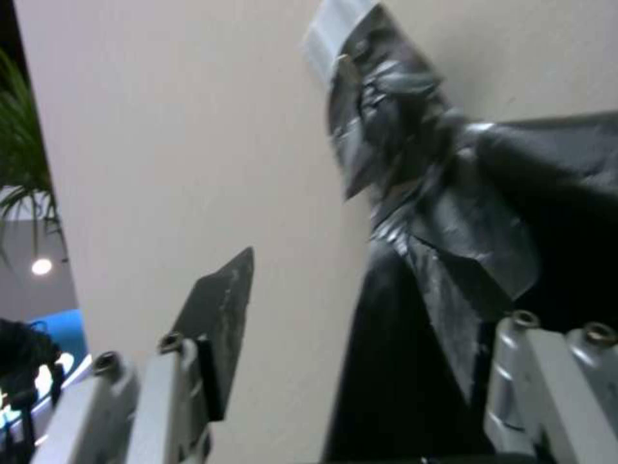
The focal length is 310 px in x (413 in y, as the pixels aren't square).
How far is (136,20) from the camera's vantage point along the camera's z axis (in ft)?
1.09

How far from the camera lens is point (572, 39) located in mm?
108

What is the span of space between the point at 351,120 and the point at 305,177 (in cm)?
5.4

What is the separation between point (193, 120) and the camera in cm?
27.3

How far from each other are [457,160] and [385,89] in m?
0.04

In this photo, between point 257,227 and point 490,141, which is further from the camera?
point 257,227

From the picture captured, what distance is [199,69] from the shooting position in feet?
0.86

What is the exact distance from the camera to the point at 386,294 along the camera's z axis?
12.4 centimetres

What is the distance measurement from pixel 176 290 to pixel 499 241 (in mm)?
289

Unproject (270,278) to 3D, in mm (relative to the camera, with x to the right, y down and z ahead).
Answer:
(-27, 23, 218)

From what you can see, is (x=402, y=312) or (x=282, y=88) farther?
(x=282, y=88)

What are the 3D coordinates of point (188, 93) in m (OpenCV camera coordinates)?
(-0.105, -0.093, 0.275)

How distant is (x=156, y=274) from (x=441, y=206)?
30.8cm

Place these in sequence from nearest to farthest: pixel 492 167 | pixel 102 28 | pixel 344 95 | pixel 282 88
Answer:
1. pixel 492 167
2. pixel 344 95
3. pixel 282 88
4. pixel 102 28

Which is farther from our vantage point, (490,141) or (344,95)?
(344,95)

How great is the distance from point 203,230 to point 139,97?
0.527ft

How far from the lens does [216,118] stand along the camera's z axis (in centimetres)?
25.0

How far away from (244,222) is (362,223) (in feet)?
0.33

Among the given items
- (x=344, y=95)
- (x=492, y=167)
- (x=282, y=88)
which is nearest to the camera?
(x=492, y=167)

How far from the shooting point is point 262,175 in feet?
0.72

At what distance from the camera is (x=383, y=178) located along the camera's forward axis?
143 mm

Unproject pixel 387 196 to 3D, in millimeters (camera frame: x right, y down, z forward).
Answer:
(35, -13, 141)

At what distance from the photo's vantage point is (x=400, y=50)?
13.9 centimetres
